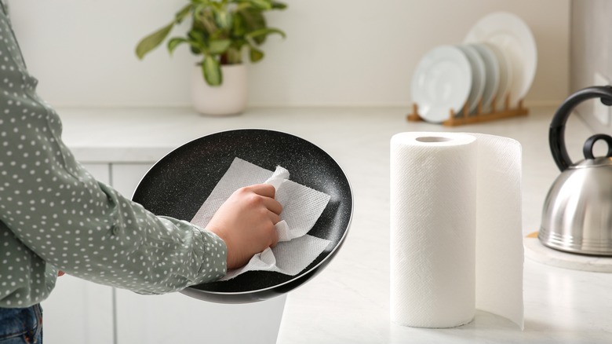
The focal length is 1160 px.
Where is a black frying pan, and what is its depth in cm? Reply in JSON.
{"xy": [266, 152], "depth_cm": 162.6}
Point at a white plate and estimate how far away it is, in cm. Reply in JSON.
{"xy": [511, 47], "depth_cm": 277.6}
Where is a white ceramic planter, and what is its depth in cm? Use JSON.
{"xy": [221, 93], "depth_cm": 279.6}
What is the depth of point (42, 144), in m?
1.303
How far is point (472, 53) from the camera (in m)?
2.684
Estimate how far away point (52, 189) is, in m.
1.314
